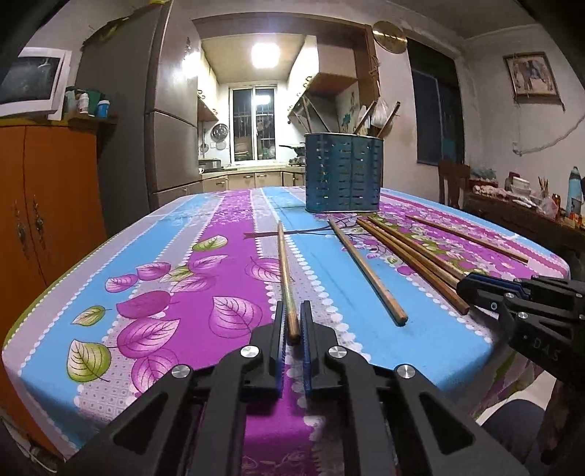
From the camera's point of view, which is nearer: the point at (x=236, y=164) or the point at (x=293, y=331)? I'd say the point at (x=293, y=331).
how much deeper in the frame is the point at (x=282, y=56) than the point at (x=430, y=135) Estimated 0.53 m.
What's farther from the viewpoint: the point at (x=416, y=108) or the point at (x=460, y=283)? The point at (x=416, y=108) is further.
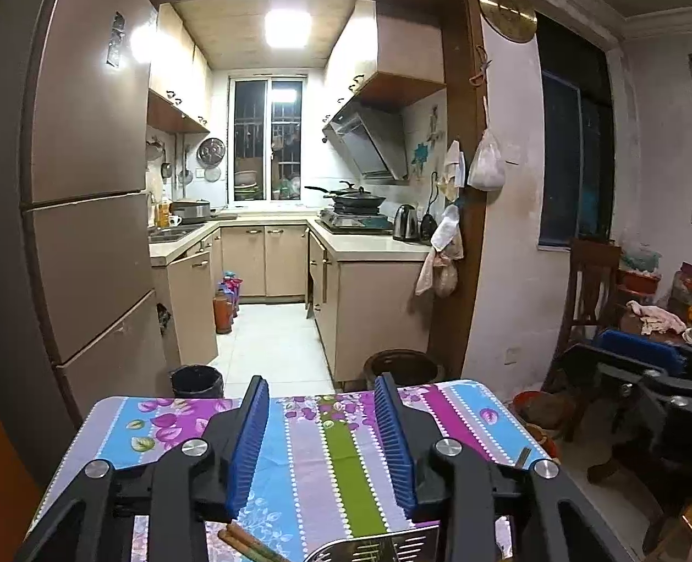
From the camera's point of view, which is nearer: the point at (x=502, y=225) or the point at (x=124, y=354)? I'd say the point at (x=124, y=354).
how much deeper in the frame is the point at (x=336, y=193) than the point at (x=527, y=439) Estimated 1.82 m.
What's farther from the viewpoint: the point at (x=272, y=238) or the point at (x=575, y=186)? The point at (x=272, y=238) is further.
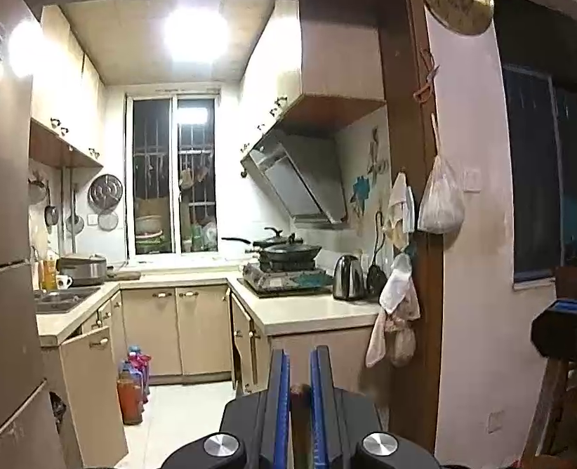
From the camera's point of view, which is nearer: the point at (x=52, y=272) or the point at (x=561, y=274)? I'd say the point at (x=561, y=274).
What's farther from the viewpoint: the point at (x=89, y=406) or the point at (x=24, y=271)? The point at (x=89, y=406) is further.
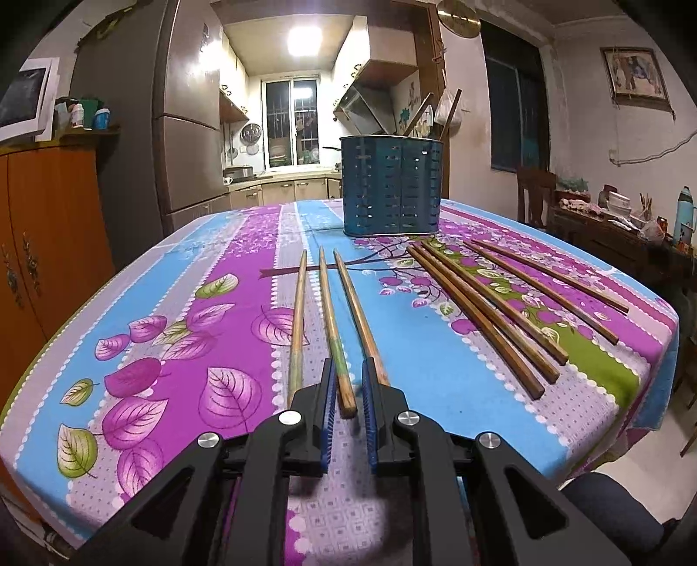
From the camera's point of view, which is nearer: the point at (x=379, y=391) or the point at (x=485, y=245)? I'd say the point at (x=379, y=391).
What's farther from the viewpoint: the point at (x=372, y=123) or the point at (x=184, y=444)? The point at (x=372, y=123) is further.
